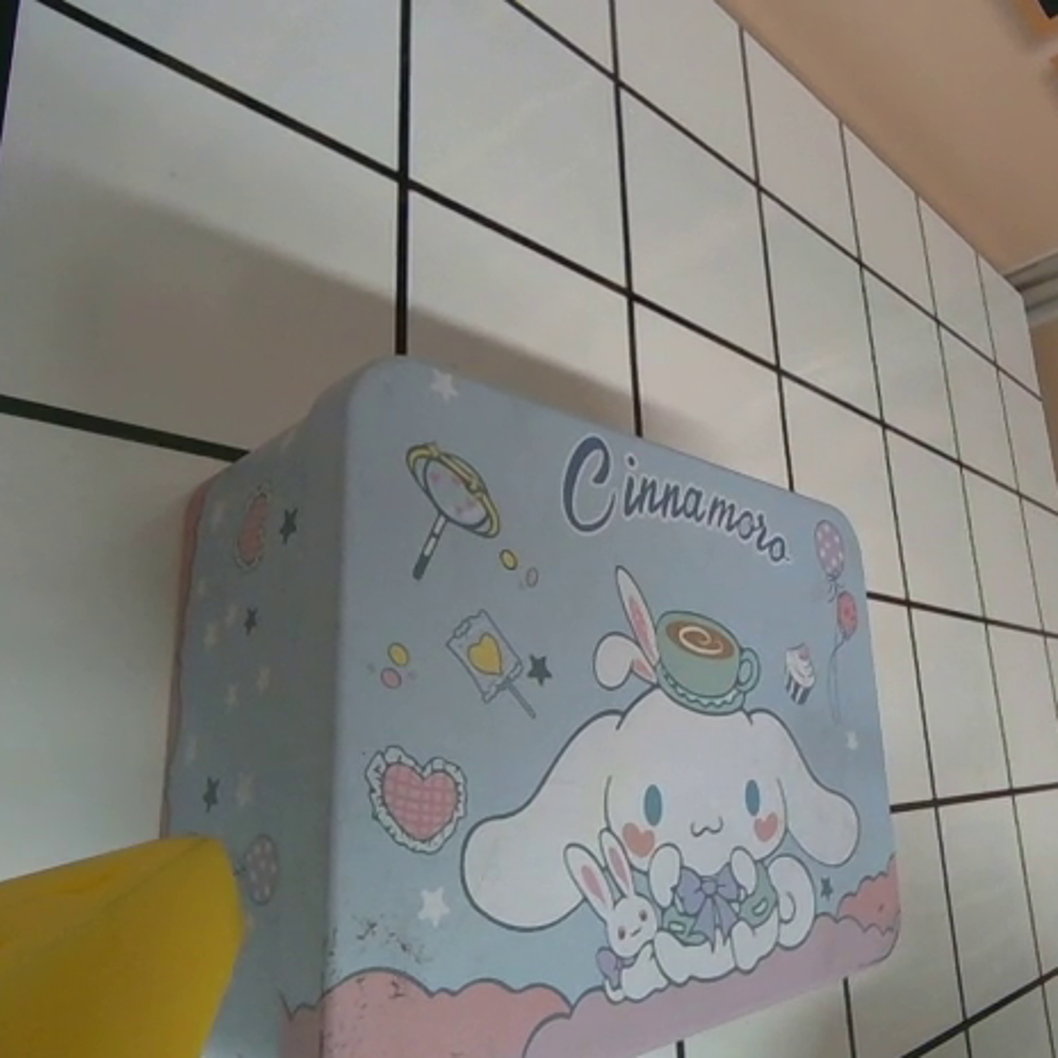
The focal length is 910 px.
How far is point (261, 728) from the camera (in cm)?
15.8
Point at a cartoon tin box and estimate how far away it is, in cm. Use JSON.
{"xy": [525, 739], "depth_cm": 16.6}
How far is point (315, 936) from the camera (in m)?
0.13
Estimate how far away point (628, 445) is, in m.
0.21
